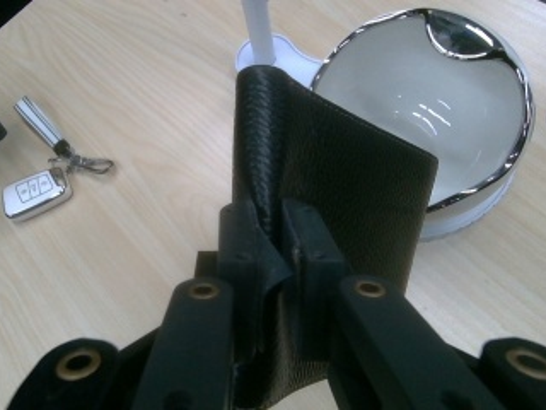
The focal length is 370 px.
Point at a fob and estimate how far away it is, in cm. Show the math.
Location: (34, 193)
Edges: (4, 207), (66, 181)
Size in pixels = sqrt((66 - 4)^2 + (207 - 181)^2) = 67 px
True size ≈ 6.5 cm
Distance = focal length * true size / size in pixels = 370 * 6.5 / 67 = 35.9 cm
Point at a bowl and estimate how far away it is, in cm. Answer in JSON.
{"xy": [422, 72], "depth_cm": 24.2}
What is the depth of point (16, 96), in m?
0.424
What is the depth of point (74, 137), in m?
0.387
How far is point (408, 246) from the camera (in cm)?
18.0
